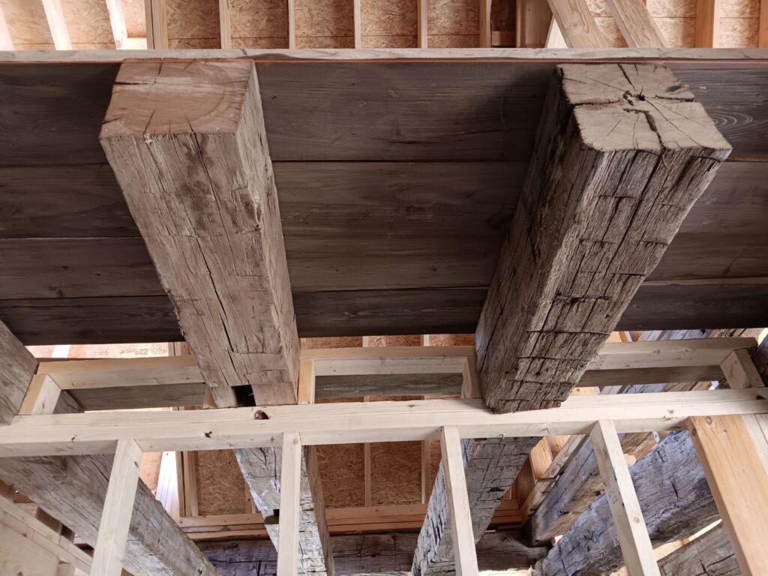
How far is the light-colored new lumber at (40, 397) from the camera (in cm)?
164.0
